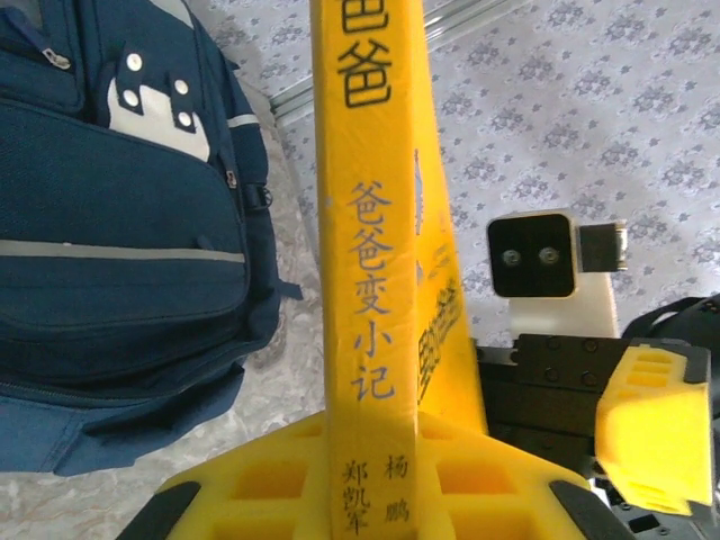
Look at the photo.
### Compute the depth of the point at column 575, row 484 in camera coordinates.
That's 62 millimetres.

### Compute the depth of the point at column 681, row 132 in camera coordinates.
That's 567 millimetres.

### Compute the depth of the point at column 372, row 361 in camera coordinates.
That's 50 millimetres.

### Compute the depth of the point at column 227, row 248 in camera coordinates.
That's 421 millimetres.

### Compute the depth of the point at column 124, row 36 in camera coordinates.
That's 378 millimetres.

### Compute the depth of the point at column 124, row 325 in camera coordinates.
That's 294 millimetres.

